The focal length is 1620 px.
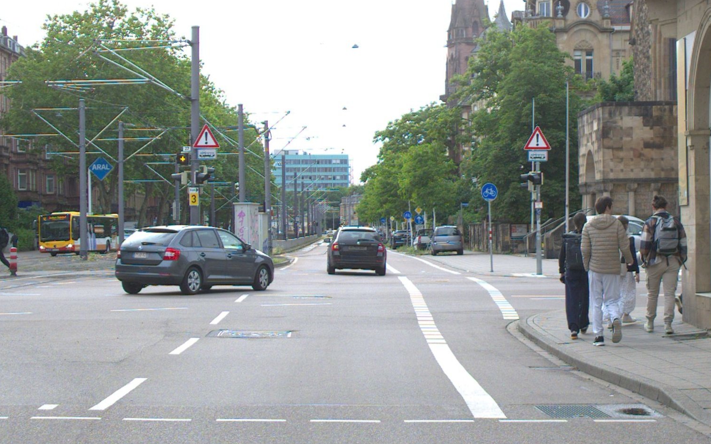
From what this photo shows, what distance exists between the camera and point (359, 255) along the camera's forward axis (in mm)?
47780

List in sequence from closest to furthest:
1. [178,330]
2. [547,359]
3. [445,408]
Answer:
[445,408]
[547,359]
[178,330]

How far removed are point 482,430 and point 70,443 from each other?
3.01 metres

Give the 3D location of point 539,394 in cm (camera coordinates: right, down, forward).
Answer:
(165, 154, 1457)

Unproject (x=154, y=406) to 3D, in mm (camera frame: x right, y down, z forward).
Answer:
(-1655, 1511, 13357)

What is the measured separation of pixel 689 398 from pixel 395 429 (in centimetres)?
283

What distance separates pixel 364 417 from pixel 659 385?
314cm

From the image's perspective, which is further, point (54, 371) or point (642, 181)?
point (642, 181)

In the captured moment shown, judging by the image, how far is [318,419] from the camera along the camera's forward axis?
1240cm

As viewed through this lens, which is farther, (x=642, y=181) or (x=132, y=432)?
(x=642, y=181)

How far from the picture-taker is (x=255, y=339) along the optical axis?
21.7 m

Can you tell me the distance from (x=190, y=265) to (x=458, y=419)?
20.9 metres

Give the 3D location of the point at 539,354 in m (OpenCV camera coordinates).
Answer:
(2.27, 1.63, 20.02)

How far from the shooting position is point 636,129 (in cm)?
7188

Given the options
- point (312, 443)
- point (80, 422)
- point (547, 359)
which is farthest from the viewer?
point (547, 359)

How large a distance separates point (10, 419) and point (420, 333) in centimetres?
1143

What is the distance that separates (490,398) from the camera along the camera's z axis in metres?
14.1

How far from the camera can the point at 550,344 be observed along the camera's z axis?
21.4 metres

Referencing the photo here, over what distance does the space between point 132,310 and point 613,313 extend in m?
10.5

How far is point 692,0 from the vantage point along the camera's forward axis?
21847 mm

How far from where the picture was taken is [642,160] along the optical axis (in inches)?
2829

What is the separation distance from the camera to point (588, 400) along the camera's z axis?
14.0 meters

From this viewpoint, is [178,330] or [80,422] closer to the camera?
[80,422]
